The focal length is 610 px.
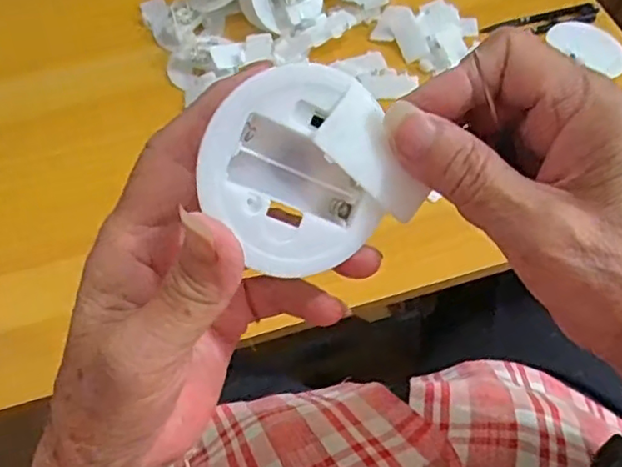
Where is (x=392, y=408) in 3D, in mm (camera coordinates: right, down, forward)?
(40, 86, 300)

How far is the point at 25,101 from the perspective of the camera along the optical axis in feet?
1.766

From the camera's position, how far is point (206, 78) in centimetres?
52.7

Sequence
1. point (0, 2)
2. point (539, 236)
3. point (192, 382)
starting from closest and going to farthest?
point (539, 236) → point (192, 382) → point (0, 2)

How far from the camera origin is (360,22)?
547mm

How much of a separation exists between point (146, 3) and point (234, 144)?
46.2 cm

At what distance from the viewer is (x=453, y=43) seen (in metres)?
0.524

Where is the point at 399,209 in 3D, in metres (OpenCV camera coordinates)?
(0.031, -0.008, 0.211)

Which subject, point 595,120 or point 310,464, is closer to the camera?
point 595,120

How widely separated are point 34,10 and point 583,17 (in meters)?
0.517

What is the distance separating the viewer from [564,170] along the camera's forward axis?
0.190 m

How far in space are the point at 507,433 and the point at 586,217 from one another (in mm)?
134

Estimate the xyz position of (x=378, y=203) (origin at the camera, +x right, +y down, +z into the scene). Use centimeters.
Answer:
(2.3, -1.0, 20.8)

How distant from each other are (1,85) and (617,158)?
53.2 cm

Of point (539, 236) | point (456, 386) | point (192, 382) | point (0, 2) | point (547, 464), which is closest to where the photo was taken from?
point (539, 236)

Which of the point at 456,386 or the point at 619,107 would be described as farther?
the point at 456,386

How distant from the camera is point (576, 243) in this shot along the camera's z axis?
0.179m

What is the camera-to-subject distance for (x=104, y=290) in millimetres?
199

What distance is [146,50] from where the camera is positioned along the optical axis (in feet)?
1.843

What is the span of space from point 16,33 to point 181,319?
510 millimetres

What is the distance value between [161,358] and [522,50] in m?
0.148

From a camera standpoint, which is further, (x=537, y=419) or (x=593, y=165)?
(x=537, y=419)

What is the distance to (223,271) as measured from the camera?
181 mm
